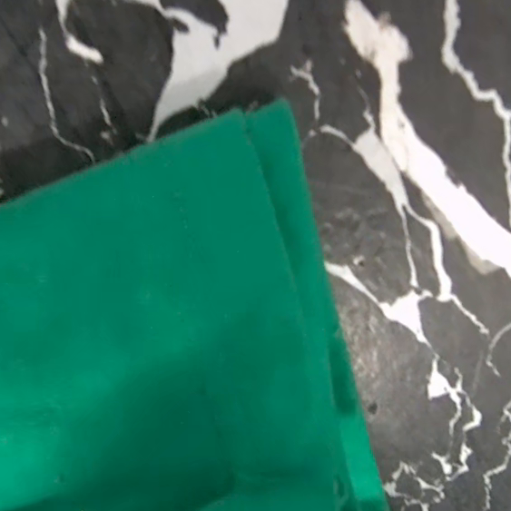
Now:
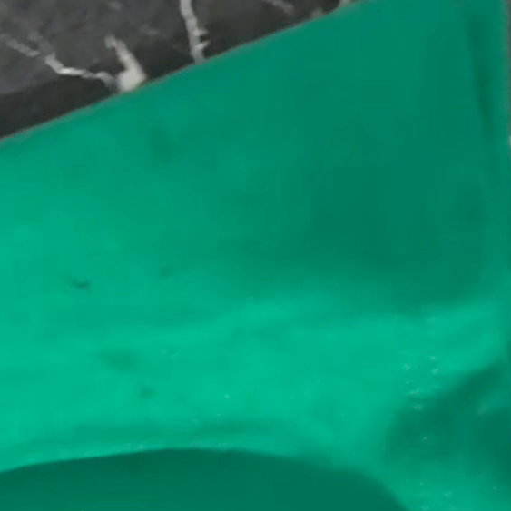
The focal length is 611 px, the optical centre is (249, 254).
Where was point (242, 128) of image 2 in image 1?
[49, 278]
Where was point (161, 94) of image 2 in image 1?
out of view
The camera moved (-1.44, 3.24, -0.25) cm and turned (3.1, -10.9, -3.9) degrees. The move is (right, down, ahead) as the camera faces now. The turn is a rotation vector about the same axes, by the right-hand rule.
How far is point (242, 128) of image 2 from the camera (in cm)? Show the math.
In image 1: (49, 278)
Lens distortion: small, but non-square pixels can throw off triangulation
Estimated depth ≈ 12.3 cm
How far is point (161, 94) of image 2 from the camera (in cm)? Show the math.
In image 1: out of view, so can't triangulate
Estimated depth ≈ 12.3 cm
